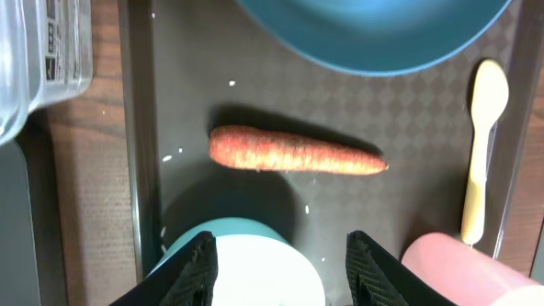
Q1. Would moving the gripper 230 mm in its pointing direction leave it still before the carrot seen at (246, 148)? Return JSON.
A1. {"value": false}

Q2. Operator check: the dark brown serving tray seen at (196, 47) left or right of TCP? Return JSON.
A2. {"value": "left"}

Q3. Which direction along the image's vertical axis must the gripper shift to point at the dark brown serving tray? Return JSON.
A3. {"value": "up"}

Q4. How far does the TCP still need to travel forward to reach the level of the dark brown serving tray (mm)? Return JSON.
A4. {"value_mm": 124}

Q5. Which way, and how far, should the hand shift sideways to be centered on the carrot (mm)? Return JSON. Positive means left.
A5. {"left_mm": 19}

